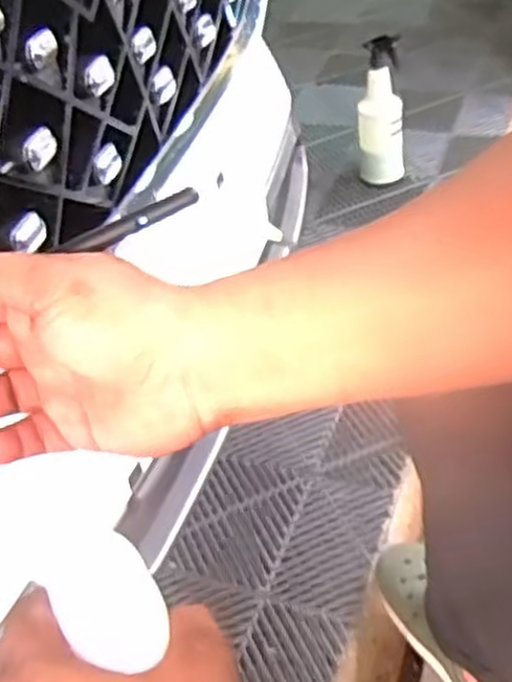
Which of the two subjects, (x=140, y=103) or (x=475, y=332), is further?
(x=140, y=103)

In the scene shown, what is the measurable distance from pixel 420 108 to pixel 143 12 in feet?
5.147

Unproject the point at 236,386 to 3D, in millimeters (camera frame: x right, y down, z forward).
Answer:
(-9, 21, 364)

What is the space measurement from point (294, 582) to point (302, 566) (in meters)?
0.025

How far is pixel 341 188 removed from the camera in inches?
69.87

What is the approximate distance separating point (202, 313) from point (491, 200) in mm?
140

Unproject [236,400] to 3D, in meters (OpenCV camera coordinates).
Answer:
(-0.009, 0.027, 0.368)

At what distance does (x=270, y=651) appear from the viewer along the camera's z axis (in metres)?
0.966

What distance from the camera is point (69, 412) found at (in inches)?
15.84

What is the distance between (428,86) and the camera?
2098 mm

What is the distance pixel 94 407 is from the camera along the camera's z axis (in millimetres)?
392

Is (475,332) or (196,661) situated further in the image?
(475,332)

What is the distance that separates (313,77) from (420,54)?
310 millimetres

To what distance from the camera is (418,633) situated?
0.922 meters

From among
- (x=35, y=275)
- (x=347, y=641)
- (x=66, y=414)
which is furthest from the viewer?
(x=347, y=641)

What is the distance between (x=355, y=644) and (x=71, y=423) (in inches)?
27.15

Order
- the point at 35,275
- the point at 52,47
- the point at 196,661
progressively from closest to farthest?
the point at 196,661
the point at 35,275
the point at 52,47

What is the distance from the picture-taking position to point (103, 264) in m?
0.364

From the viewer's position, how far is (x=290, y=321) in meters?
0.354

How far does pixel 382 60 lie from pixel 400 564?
104.4 cm

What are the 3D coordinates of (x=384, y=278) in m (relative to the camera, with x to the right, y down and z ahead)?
(0.057, -0.027, 0.359)

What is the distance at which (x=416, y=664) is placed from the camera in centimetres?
96.7
